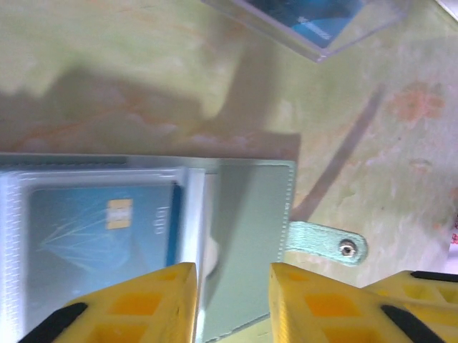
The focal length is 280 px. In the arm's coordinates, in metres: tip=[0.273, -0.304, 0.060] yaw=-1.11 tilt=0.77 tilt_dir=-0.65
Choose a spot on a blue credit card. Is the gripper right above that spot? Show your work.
Blue credit card: at (100, 229)
Spot straight below the gripper: (180, 228)
Error right in the image ≈ -0.033 m
Error up in the image ≈ 0.008 m
Image right, in the arm's axes = (cos(yaw), sin(yaw)) = (cos(-1.11), sin(-1.11)) = (0.445, -0.896)
Image up, in the arm's axes = (-sin(yaw), cos(yaw)) = (0.896, 0.445)
Move = error right × image right + error up × image up = -0.033 × (0.445, -0.896) + 0.008 × (0.896, 0.445) = (-0.008, 0.033) m
Goal = tip + move = (0.273, -0.304) + (-0.008, 0.033) = (0.265, -0.271) m
Length of the move = √((-0.008)² + 0.033²) = 0.034 m
Lined up (within 0.02 m)? 0.034 ≥ 0.02, so no
